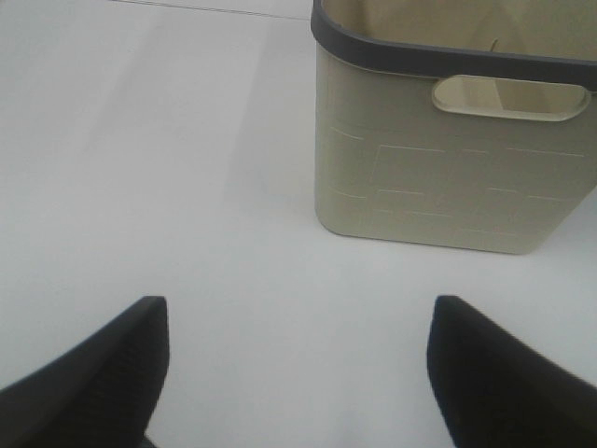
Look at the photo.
Prompt: What's the camera's distance to the point at (171, 137)?
Response: 49.0 centimetres

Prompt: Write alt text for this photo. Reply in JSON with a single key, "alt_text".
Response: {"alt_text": "A bin on a pale surface, with two dark gripper fingers in the foreground."}

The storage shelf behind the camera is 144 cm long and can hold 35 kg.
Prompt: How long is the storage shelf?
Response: The storage shelf is 144 cm long.

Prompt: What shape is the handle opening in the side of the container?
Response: It is a wide, shallow slot with a straight top and rounded lower corners.

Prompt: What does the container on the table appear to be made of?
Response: Molded plastic

